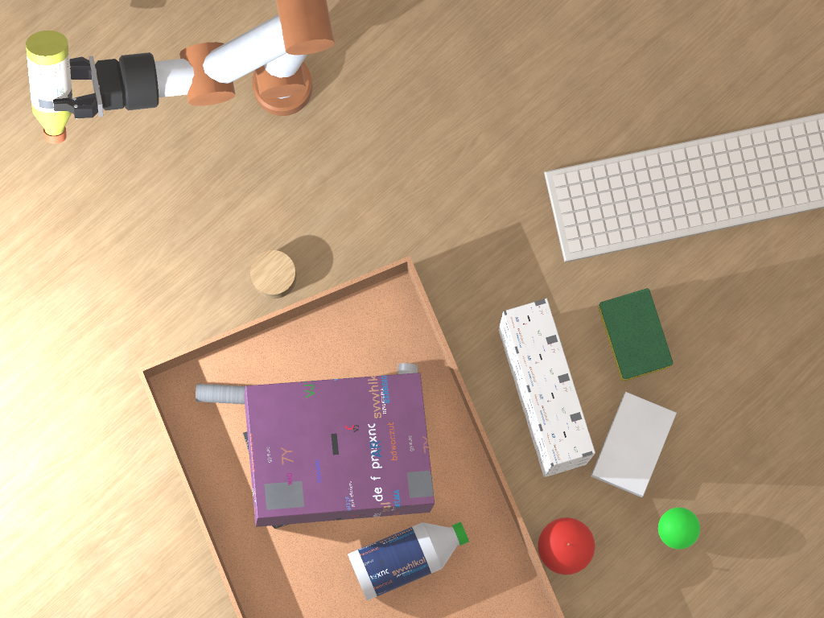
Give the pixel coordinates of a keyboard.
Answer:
(689, 187)

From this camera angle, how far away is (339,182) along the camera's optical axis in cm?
326.1

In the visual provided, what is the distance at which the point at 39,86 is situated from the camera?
9.963 ft

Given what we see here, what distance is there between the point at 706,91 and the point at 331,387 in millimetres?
689

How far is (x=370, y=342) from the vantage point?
3.22 metres

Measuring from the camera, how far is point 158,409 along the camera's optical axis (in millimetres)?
3136

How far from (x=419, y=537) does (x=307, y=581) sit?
6.87 inches

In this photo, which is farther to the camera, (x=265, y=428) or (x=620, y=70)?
(x=620, y=70)

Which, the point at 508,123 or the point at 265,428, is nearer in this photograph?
the point at 265,428

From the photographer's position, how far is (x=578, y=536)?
3116 mm

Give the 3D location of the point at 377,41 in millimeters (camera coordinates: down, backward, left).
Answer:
(-378, -3293, 48)

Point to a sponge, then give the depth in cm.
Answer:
[635,335], 319.7 cm

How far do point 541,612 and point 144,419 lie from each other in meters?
0.60

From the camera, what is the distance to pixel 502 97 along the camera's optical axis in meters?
3.28

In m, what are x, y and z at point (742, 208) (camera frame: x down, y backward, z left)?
(-0.140, -3.237, -0.459)

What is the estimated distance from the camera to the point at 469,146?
326.9 centimetres

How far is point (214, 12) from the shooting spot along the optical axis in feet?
10.82
